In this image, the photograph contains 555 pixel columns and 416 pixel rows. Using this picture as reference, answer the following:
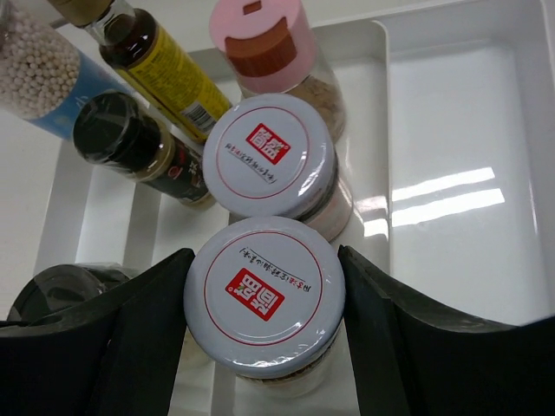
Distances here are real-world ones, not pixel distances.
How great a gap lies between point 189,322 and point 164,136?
118mm

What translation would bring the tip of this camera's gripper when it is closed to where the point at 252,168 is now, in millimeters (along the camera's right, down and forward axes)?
(-6, -38, 3)

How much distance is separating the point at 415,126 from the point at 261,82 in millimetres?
121

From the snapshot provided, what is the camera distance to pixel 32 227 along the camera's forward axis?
1.050 ft

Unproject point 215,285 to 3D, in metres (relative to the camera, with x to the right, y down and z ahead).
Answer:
(-0.022, 0.026, 0.121)

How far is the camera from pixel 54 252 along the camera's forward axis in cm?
27.5

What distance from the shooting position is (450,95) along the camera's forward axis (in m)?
0.23

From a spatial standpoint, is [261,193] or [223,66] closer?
[261,193]

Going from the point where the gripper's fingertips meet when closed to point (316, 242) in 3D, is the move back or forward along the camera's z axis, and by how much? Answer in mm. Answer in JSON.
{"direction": "back", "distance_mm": 25}

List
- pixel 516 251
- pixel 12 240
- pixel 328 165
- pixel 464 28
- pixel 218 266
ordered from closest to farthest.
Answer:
pixel 218 266 < pixel 328 165 < pixel 516 251 < pixel 464 28 < pixel 12 240

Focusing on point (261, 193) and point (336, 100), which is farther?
point (336, 100)

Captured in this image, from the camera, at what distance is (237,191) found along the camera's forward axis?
0.15 metres

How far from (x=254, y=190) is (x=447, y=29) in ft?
0.60

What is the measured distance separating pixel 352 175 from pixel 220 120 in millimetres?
110

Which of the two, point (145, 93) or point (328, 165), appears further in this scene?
point (145, 93)

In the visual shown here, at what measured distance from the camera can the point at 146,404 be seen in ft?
0.30

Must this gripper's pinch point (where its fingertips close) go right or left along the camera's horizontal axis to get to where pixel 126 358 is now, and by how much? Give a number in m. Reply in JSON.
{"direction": "left", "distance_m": 0.031}

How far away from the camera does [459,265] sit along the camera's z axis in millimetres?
207

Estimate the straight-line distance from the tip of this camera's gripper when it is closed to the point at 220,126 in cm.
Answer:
6.4

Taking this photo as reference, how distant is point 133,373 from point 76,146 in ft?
0.44

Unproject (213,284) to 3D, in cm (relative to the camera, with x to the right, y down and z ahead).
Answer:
(-2.3, 2.6, 12.1)

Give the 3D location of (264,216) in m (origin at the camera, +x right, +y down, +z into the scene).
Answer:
(-0.006, 0.002, 0.145)

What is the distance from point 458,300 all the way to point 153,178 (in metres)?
0.20

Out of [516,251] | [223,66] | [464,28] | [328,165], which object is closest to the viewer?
[328,165]

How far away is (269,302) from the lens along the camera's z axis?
0.12m

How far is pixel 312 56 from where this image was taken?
0.17m

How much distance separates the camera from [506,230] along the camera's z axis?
0.668ft
